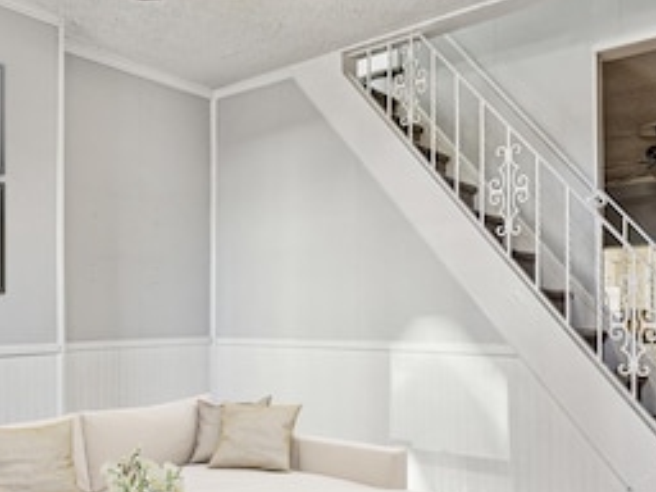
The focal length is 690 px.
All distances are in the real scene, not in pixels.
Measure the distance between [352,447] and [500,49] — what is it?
2.88 metres

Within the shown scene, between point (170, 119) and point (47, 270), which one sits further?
point (170, 119)

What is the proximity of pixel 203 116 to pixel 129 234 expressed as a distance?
1251mm

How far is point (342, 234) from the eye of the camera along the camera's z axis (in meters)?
4.84

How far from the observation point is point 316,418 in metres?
4.84

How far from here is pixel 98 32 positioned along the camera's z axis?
15.3ft

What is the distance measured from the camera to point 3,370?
394 cm

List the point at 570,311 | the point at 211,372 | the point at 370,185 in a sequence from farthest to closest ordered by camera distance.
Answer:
1. the point at 211,372
2. the point at 370,185
3. the point at 570,311

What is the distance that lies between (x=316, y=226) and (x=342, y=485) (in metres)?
2.00

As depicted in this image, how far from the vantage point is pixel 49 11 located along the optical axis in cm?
434

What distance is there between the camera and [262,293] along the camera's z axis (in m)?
5.31

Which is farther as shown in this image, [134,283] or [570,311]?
[134,283]

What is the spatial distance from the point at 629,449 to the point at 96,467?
8.99 ft

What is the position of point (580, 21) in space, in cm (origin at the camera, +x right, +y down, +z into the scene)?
(159, -139, 465)

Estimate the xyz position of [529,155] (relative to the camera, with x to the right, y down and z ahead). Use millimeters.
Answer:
(1303, -566, 4681)

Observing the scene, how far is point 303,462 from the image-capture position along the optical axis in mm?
3931

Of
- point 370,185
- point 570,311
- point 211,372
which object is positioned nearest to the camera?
point 570,311

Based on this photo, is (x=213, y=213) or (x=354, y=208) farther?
(x=213, y=213)

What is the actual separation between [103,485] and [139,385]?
1560 millimetres

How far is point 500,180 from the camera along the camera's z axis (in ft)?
15.1

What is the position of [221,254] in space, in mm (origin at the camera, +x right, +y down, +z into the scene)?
(-878, 99, 5622)

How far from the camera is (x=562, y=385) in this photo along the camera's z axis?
3668mm

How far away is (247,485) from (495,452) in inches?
57.3
